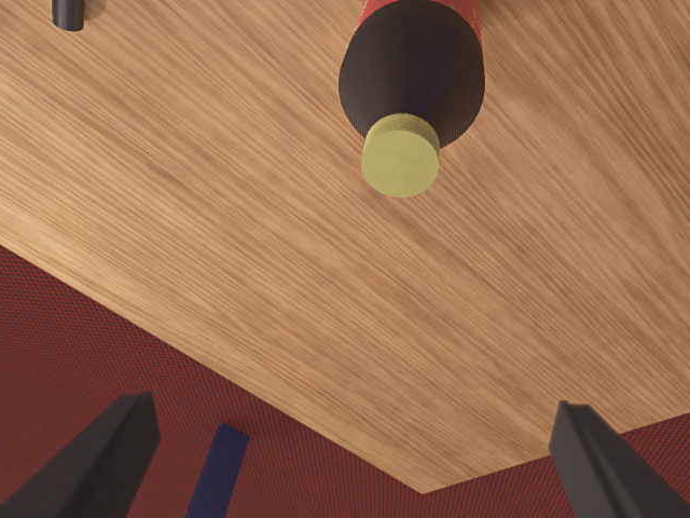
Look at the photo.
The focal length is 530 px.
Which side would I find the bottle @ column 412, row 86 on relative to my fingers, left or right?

right

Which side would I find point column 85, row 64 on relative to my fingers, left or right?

left

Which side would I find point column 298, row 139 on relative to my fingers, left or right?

left

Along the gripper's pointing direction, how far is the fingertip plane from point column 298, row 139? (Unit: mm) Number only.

376

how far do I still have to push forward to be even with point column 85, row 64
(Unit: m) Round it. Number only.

0.38

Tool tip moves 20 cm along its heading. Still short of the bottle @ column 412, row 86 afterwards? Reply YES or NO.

NO

